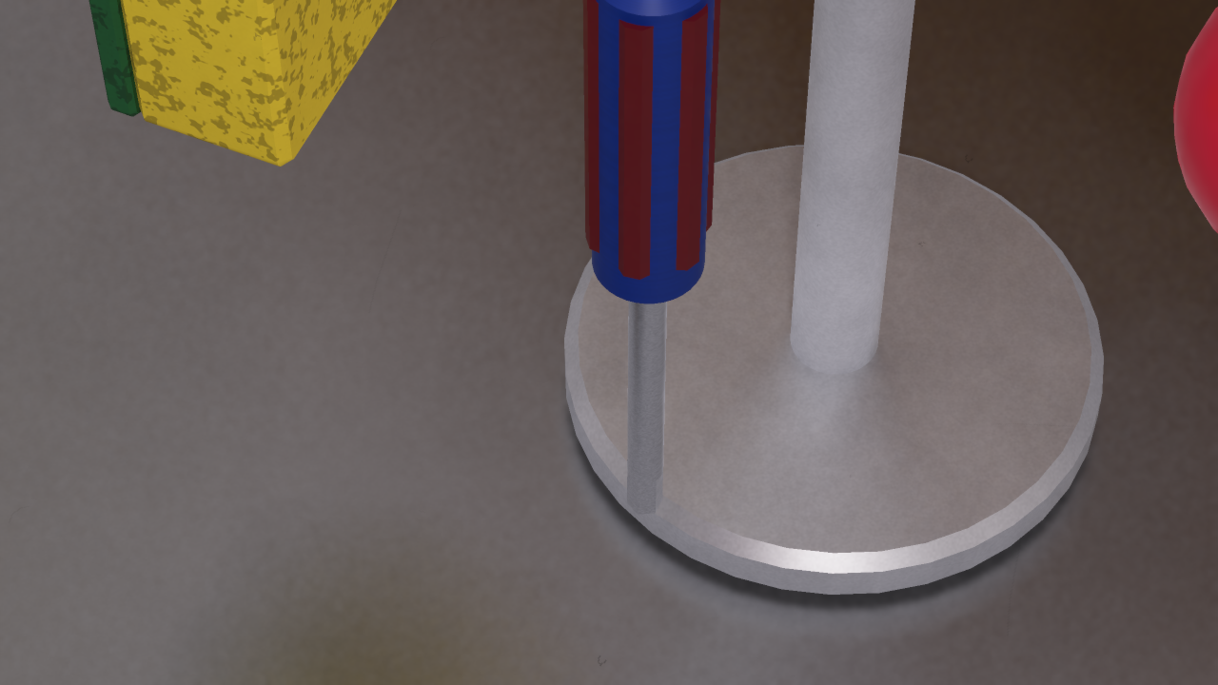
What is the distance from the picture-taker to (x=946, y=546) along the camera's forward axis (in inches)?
25.86

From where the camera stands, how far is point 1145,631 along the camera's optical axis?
0.659 m

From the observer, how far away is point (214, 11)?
551mm

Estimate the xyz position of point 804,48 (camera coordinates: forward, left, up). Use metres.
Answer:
(0.758, -0.046, 0.070)

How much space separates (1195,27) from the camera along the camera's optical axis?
30.01 inches

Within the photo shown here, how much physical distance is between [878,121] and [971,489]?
0.089m

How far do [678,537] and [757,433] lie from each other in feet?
0.094

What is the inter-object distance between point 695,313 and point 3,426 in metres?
0.152

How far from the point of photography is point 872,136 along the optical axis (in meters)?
0.621

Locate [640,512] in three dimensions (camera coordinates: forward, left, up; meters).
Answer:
(0.542, -0.005, -0.029)

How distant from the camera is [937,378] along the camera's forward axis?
68.1 cm

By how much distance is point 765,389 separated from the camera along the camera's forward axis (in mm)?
679

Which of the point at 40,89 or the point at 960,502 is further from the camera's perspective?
the point at 40,89

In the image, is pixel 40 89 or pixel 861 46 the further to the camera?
pixel 40 89

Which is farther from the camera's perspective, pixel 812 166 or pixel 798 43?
pixel 798 43

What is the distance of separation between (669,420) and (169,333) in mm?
116

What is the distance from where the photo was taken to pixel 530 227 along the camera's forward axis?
0.725 metres
